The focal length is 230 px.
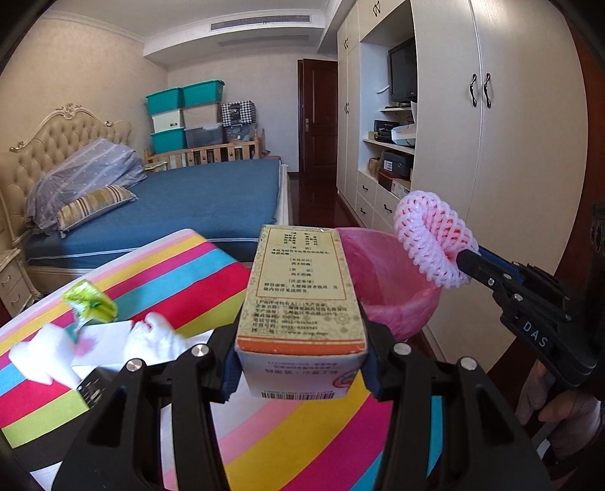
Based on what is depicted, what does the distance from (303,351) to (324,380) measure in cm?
2.4

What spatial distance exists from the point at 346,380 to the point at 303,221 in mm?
2300

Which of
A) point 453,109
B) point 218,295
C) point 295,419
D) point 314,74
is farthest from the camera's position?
point 314,74

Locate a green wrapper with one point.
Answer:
(91, 306)

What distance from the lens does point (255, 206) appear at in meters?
0.98

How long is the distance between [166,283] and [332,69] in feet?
13.18

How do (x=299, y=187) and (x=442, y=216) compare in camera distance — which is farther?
(x=299, y=187)

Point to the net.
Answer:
(427, 242)

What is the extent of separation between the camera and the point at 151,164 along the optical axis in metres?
2.69

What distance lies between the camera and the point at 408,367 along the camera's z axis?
6.5 cm

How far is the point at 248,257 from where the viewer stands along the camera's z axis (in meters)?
0.89

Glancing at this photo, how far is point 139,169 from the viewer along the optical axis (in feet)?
5.75

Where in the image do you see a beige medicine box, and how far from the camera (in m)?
[303,287], 0.105 m

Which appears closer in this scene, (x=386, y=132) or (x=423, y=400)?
(x=423, y=400)

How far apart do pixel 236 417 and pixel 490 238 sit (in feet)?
2.66

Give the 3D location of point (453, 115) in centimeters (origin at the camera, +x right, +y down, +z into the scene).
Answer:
(59.1, -52.3, 65.6)

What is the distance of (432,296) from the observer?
0.853ft

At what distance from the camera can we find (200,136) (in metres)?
2.77

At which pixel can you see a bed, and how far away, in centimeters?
(204,200), 105.8 centimeters

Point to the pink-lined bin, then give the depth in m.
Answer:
(390, 287), 0.431 m

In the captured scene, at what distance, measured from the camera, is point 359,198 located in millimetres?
2058

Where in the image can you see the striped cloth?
[159,280]

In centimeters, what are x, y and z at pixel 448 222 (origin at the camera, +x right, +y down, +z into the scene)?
(12.5, -2.3, 17.2)
